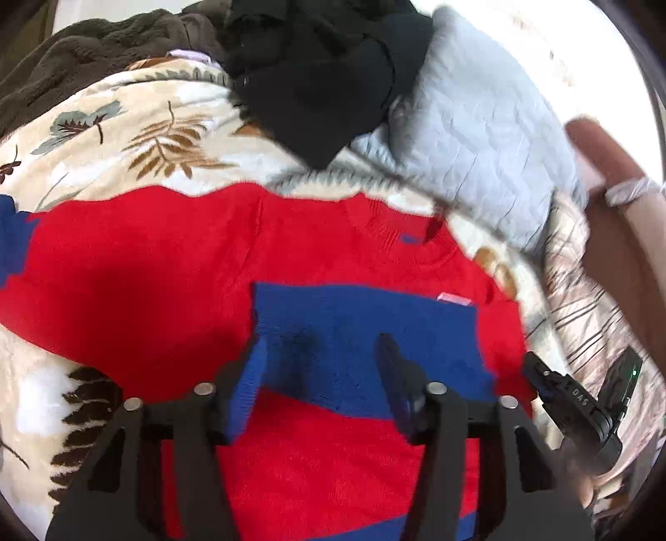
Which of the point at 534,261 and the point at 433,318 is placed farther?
the point at 534,261

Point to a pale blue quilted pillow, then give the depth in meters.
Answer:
(479,137), 0.304 meters

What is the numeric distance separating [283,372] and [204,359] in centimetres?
4.8

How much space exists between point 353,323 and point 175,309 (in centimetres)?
12.2

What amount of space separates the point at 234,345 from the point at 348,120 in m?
0.27

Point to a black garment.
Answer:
(325, 83)

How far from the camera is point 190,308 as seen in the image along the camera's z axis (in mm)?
140

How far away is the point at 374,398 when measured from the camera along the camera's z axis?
0.521 feet

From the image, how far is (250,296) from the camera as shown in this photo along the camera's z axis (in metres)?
0.17

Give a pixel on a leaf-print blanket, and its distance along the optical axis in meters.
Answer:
(125, 125), 0.209 meters

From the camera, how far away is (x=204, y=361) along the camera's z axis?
0.419 feet

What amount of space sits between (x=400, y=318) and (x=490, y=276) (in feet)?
0.70

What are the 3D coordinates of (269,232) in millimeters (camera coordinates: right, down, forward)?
(-39, -31, 194)

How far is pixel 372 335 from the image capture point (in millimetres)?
183

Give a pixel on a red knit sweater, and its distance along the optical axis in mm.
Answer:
(167, 271), 143 mm

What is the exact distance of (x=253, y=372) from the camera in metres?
0.10

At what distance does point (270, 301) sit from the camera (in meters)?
0.17

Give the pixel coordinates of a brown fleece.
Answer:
(104, 46)

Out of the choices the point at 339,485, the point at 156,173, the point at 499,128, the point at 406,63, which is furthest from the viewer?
the point at 499,128

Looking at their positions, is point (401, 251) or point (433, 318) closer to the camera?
point (433, 318)

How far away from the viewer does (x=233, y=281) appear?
16.5 cm

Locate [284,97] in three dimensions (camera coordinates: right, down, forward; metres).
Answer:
(-0.046, -0.223, 0.271)
